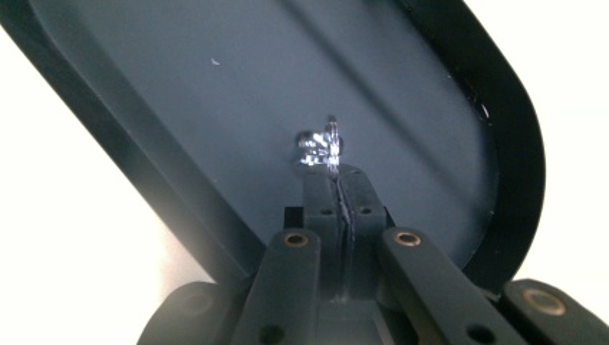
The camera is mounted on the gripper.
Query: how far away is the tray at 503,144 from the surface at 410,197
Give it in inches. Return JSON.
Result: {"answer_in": 2.1}
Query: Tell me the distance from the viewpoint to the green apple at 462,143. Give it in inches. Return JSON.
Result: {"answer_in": null}
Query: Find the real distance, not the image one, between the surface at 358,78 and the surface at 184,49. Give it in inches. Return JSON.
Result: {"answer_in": 3.5}
